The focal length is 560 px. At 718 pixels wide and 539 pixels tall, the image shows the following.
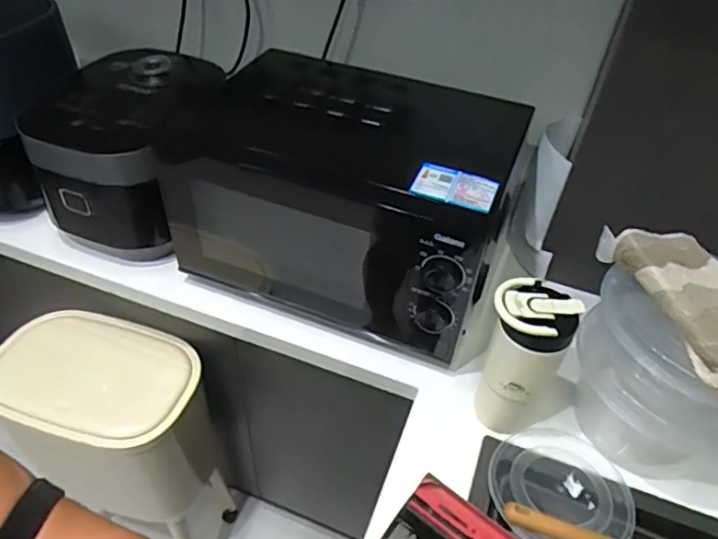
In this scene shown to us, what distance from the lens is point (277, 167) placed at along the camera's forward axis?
686 mm

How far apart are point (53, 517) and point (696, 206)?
2.683 ft

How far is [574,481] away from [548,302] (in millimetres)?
233

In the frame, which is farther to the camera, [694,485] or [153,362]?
[153,362]

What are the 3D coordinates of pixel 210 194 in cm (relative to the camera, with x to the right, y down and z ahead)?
(-19.8, -10.0, 74.5)

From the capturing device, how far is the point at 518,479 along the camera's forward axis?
685 mm

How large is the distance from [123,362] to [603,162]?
802 mm

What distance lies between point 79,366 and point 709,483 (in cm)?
91.0

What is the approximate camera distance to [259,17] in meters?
1.002

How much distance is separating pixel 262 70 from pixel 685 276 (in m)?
0.641

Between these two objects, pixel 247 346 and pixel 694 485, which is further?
pixel 247 346

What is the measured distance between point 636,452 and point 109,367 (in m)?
0.777

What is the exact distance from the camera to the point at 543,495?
67.1 cm

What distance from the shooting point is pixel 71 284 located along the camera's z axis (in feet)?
2.982

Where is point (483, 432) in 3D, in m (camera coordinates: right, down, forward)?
(0.161, 0.212, 0.728)

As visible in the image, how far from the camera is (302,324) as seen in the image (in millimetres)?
817

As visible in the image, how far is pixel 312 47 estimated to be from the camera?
1.125 metres

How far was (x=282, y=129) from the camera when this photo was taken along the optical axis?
2.650 feet

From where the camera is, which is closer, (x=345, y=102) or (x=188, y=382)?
(x=345, y=102)

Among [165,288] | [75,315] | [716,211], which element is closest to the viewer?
[716,211]

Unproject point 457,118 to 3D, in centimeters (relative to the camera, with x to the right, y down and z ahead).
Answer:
(15.2, -23.4, 86.7)

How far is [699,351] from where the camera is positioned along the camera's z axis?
552mm

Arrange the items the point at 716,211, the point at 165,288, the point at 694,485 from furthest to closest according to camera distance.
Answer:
the point at 165,288
the point at 716,211
the point at 694,485
